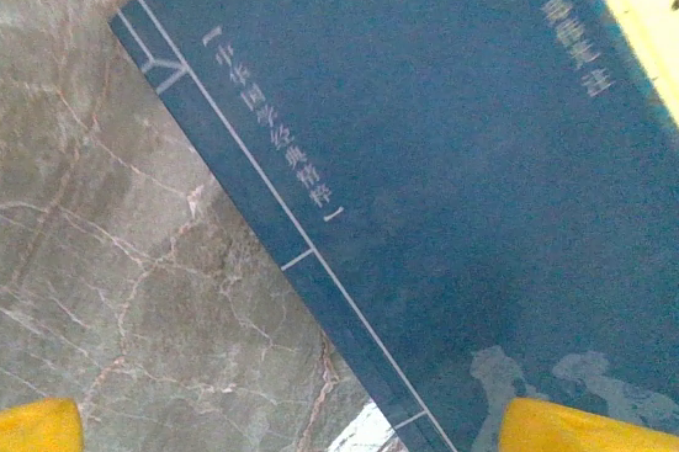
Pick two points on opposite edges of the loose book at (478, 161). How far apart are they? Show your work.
Real span: about 8.6 cm
Edges: (295, 290), (632, 53)
Span in the image = sqrt((632 - 295)^2 + (290 - 53)^2) = 412 px
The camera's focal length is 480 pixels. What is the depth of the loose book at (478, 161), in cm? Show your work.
Distance from the camera = focal length * real span / span in the image = 480 * 8.6 / 412 = 10.0 cm
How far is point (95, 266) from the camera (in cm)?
12.5
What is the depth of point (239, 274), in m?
0.123
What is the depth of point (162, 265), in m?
0.124
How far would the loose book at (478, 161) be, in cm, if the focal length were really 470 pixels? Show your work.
Distance from the camera = focal length * real span / span in the image = 470 * 8.6 / 412 = 9.8 cm
